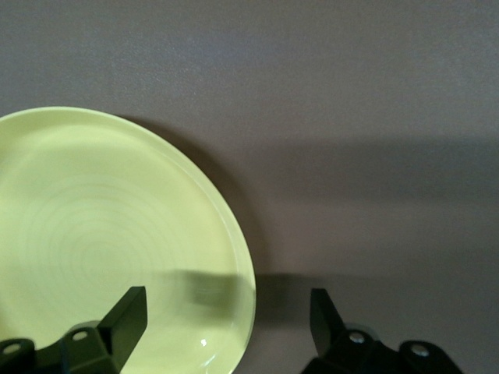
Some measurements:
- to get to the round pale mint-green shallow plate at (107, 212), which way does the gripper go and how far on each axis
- 7.0 centimeters to the left, 4.5 centimeters up, 1.1 centimeters forward.
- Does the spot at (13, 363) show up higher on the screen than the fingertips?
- No.
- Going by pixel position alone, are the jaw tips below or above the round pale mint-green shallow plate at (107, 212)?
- Below.
